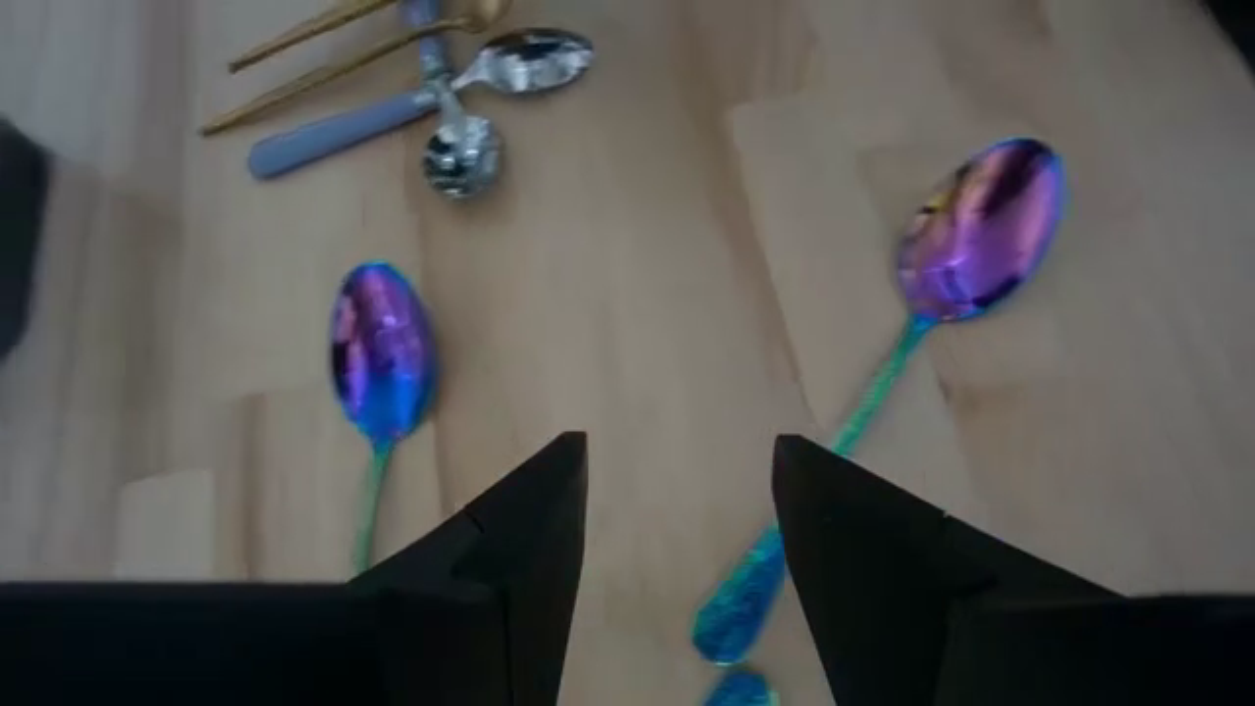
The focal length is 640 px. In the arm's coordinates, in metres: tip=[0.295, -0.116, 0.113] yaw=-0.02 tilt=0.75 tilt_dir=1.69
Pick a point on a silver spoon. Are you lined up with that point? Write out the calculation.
Silver spoon: pixel (534, 59)
Spot straight below the gripper: (708, 547)
Error right in the image ≈ -0.066 m
Error up in the image ≈ 0.210 m
Image right, in the arm's axes = (cos(yaw), sin(yaw)) = (cos(-0.02), sin(-0.02)) = (1.000, -0.020)
Image up, in the arm's axes = (-sin(yaw), cos(yaw)) = (0.020, 1.000)
Move = error right × image right + error up × image up = -0.066 × (1.000, -0.020) + 0.210 × (0.020, 1.000) = (-0.062, 0.211) m
Goal = tip + move = (0.295, -0.116) + (-0.062, 0.211) = (0.233, 0.095) m
Length of the move = √((-0.062)² + 0.211²) = 0.220 m
Lined up (within 0.02 m)? 0.220 ≥ 0.02, so no
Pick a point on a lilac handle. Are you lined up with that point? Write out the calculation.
Lilac handle: pixel (328, 136)
Spot straight below the gripper: (708, 547)
Error right in the image ≈ -0.161 m
Error up in the image ≈ 0.179 m
Image right, in the arm's axes = (cos(yaw), sin(yaw)) = (cos(-0.02), sin(-0.02)) = (1.000, -0.020)
Image up, in the arm's axes = (-sin(yaw), cos(yaw)) = (0.020, 1.000)
Move = error right × image right + error up × image up = -0.161 × (1.000, -0.020) + 0.179 × (0.020, 1.000) = (-0.157, 0.182) m
Goal = tip + move = (0.295, -0.116) + (-0.157, 0.182) = (0.138, 0.066) m
Length of the move = √((-0.157)² + 0.182²) = 0.240 m
Lined up (within 0.02 m)? 0.240 ≥ 0.02, so no
